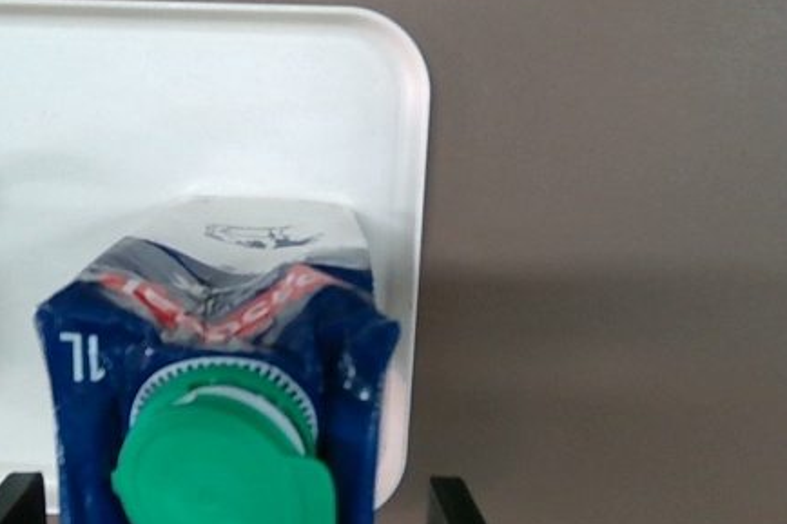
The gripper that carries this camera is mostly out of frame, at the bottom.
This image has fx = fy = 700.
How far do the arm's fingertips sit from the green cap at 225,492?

roughly 6.4 centimeters

